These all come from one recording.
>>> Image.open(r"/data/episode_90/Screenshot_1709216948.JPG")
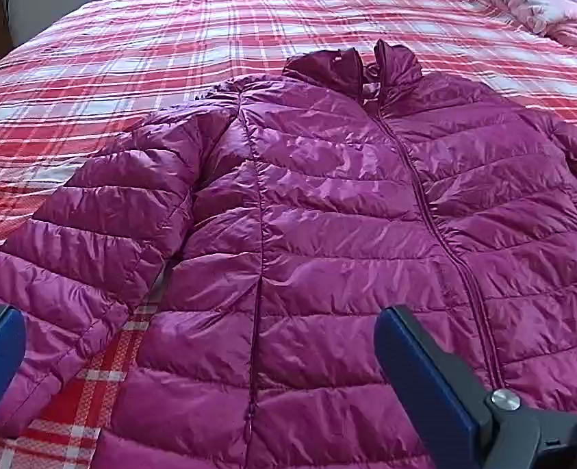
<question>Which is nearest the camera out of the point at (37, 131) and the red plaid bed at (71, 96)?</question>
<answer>The point at (37, 131).</answer>
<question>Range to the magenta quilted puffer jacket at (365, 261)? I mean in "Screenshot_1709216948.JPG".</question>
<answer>~29.6 cm.</answer>
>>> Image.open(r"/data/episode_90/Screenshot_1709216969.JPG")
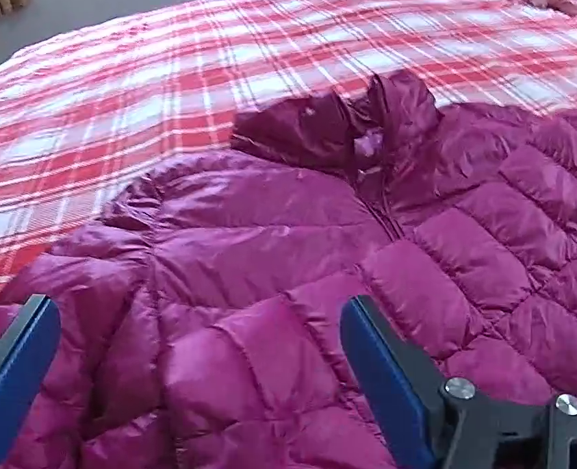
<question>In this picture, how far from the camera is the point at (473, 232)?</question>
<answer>~25.5 cm.</answer>
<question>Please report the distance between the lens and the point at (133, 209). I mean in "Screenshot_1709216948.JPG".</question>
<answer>~31.6 cm.</answer>
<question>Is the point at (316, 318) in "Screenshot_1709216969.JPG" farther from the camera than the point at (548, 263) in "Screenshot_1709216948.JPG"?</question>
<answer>No.</answer>
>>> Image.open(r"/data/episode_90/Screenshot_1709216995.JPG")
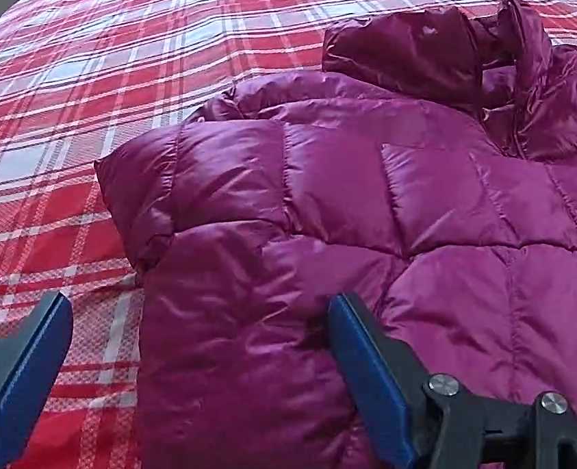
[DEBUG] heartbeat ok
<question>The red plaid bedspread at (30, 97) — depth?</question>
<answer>~36.6 cm.</answer>
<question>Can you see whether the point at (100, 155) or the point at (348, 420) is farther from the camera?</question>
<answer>The point at (100, 155).</answer>
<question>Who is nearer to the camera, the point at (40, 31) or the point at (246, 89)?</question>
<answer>The point at (246, 89).</answer>
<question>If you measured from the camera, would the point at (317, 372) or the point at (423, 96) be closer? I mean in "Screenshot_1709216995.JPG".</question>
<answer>The point at (317, 372).</answer>
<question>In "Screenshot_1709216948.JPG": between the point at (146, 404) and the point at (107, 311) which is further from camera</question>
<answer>The point at (107, 311).</answer>
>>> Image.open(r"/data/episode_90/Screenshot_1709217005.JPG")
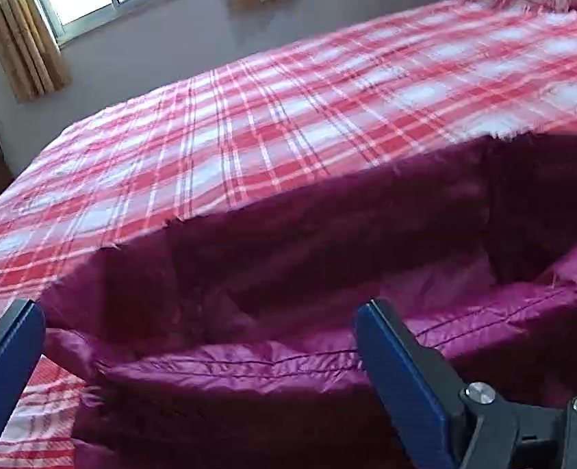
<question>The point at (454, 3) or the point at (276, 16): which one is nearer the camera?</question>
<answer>The point at (454, 3).</answer>
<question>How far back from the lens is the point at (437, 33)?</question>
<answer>~84.6 cm.</answer>
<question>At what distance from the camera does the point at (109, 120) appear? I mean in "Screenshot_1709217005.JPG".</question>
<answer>~106.6 cm.</answer>
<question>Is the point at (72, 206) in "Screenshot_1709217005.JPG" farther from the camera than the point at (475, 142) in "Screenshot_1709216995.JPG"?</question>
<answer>Yes.</answer>
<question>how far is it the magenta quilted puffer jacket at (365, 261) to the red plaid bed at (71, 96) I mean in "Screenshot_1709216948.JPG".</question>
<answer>~51.7 cm.</answer>
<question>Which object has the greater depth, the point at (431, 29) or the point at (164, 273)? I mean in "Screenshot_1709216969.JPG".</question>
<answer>The point at (431, 29).</answer>
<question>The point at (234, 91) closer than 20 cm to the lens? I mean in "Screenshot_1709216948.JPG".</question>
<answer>No.</answer>
